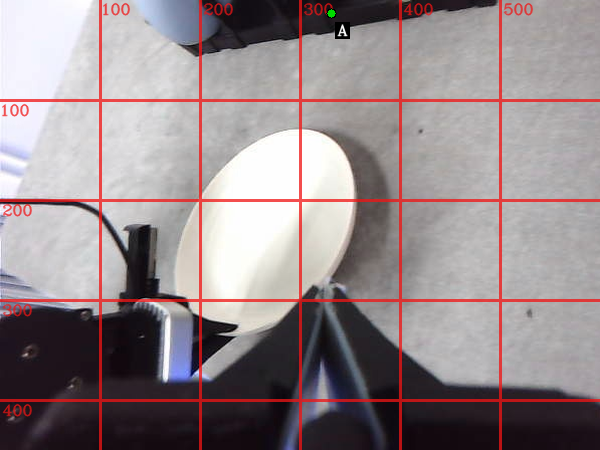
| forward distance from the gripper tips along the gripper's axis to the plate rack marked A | 37.8 cm |
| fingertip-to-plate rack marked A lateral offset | Right by 0.4 cm |
